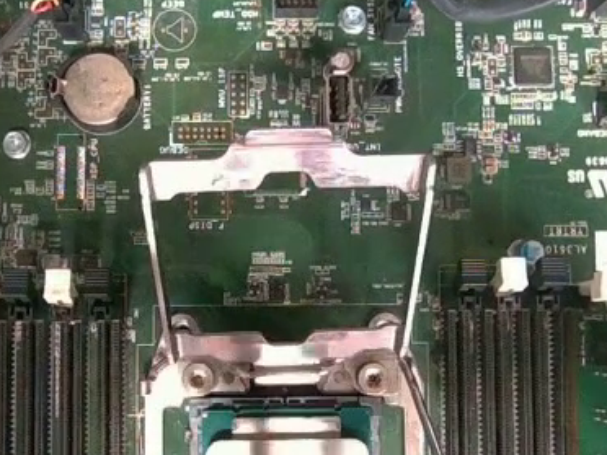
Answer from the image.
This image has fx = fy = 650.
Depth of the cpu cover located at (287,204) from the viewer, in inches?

7.2 inches

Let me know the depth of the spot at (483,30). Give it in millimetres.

192 millimetres

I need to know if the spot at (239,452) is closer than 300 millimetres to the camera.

yes

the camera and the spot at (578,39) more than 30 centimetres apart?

no

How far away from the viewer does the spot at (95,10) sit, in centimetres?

18.3 centimetres

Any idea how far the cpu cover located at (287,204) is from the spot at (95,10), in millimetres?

78 millimetres

